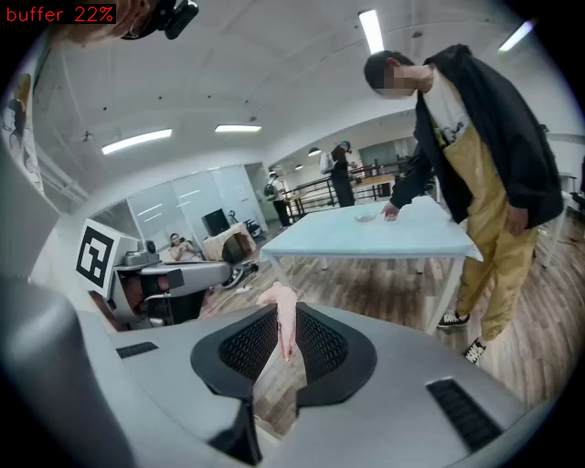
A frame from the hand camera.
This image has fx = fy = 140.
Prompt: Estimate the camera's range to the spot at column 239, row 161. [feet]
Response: 12.1

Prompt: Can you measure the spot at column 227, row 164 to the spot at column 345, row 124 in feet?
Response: 10.7

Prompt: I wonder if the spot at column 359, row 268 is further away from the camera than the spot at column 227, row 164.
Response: no

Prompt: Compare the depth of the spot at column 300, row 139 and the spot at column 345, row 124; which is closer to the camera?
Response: spot at column 345, row 124

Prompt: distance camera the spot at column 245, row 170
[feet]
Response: 12.8

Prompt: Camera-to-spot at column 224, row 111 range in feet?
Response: 8.3

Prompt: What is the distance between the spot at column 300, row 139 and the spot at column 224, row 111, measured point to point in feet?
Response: 7.0

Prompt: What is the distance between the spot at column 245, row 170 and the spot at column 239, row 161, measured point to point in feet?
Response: 1.1

